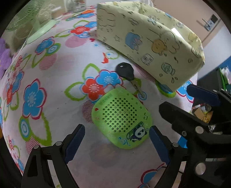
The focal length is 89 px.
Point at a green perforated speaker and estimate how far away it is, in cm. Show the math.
Pixel: (122, 118)
Edges: (104, 136), (140, 102)
Apparent size = √((140 − 104)² + (136 − 102)²) = 50 px
True size ≈ 7.3 cm
Distance = focal length × true size ÷ apparent size = 89 × 7.3 ÷ 50 = 13.0 cm
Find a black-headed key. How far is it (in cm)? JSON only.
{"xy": [127, 75], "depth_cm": 14.9}
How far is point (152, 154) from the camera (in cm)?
12.1
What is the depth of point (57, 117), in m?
0.12
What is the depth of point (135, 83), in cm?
15.1
